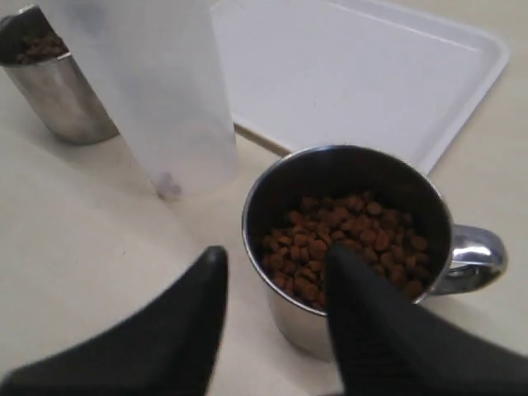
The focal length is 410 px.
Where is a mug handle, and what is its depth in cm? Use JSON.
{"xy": [479, 263], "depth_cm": 18.7}
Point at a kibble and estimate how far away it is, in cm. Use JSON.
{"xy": [380, 233], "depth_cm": 20.7}
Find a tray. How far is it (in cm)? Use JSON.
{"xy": [388, 77], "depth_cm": 35.5}
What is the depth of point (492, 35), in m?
0.379
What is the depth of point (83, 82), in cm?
29.1
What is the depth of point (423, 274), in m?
0.186
